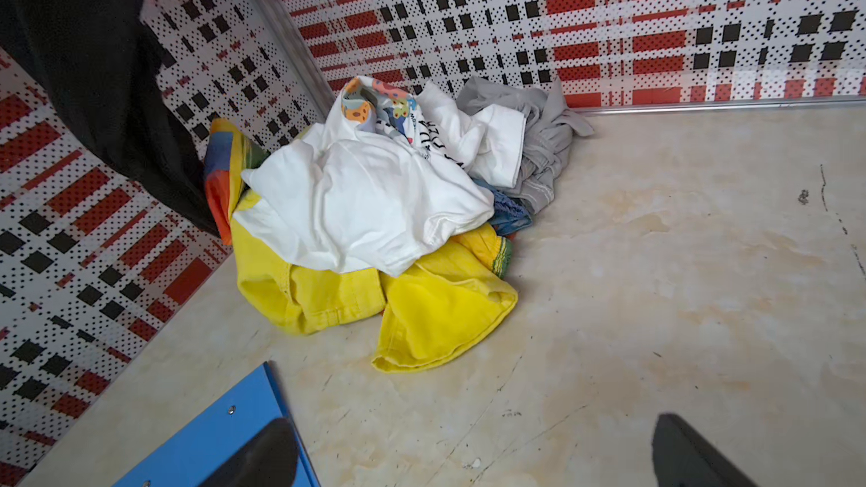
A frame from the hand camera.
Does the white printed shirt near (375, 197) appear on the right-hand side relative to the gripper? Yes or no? no
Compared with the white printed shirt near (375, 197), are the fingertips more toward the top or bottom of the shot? bottom
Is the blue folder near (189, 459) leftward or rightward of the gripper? left
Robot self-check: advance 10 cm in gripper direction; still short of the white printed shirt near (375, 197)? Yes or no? yes
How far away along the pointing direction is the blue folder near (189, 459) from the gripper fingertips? 0.173 m
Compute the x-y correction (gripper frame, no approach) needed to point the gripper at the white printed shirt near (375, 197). 0.097 m to the left, 0.064 m down
